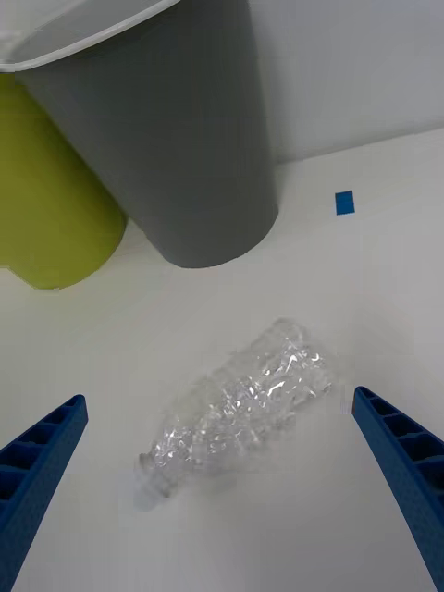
Input: Looking at this photo, what's the depth of the surface at (327, 184)? Measure in cm. A rough figure will do. Say it as you would aloud.
Output: Forty-two centimetres.
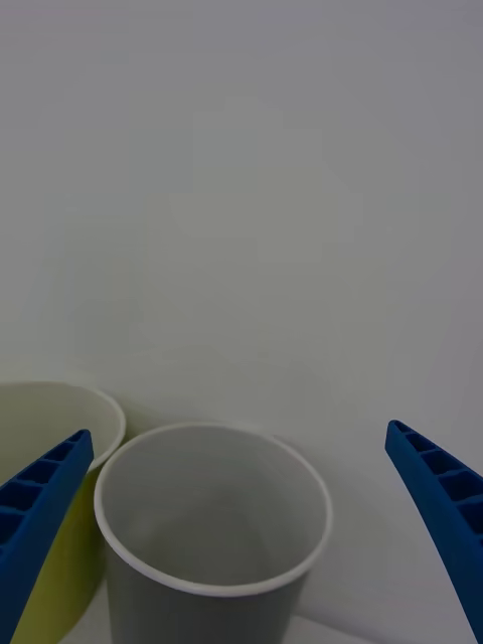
Input: Looking at this photo, what's the depth of the light green bin at (54, 423)? Measure in cm. A rough figure will do. Say it as you would aloud.
Output: Forty-nine centimetres.
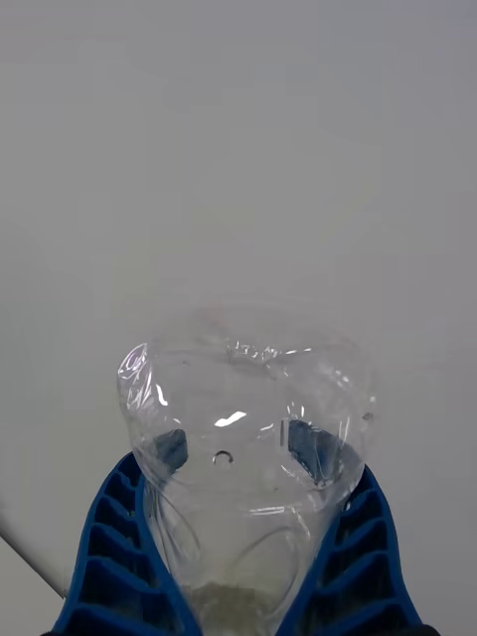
Input: Looking at this photo, what's the depth of the surface at (20, 42)? Measure in cm. A rough figure will do. Say it as you would aloud.
Output: Thirty-two centimetres.
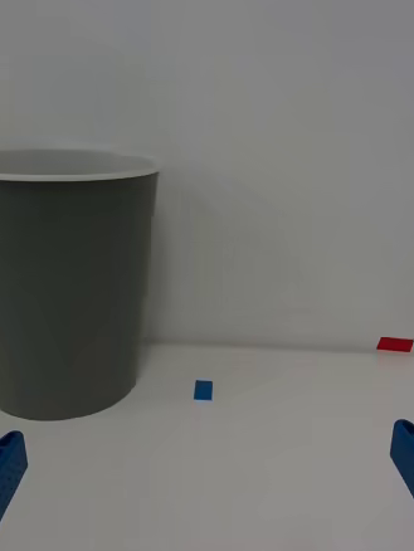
Input: Looking at this photo, what's the depth of the surface at (198, 501)? Measure in cm. A rough figure will do. Say it as you would aloud.
Output: Thirty-seven centimetres.
